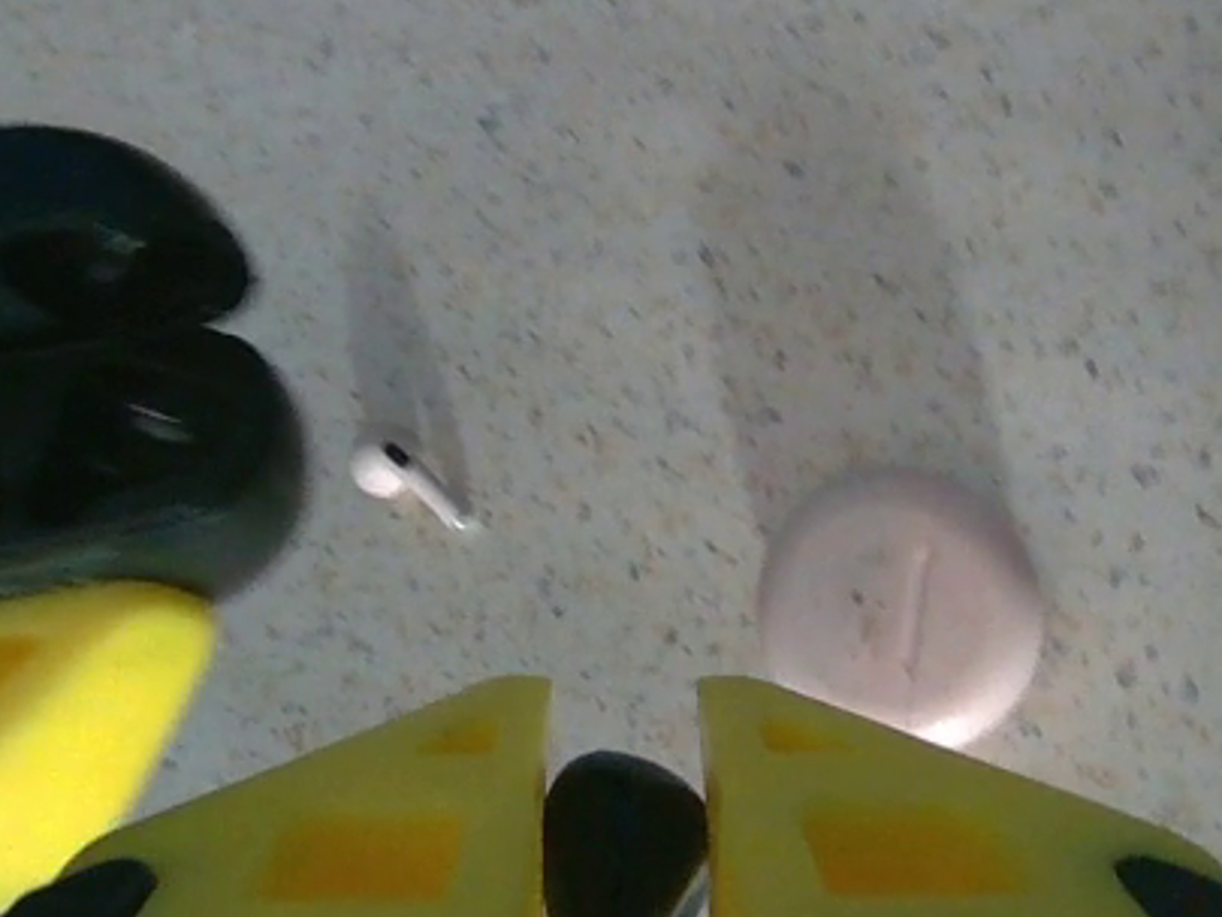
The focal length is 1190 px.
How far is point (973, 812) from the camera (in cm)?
6.9
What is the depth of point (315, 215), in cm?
31.2
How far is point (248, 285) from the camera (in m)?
0.112
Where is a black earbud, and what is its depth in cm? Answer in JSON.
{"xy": [626, 861], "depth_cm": 8.7}
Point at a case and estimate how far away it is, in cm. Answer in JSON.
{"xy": [16, 423], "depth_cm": 10.7}
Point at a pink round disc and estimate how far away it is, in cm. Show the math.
Location: (900, 607)
Endpoints: (772, 547), (1043, 648)
Apparent size = sqrt((1043 - 772)^2 + (648 - 547)^2) = 289 px
Physical size ≈ 4.8 cm
Distance = focal length * physical size / apparent size = 1190 * 4.8 / 289 = 19.8 cm
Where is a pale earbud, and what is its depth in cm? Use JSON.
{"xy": [408, 478], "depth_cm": 26.0}
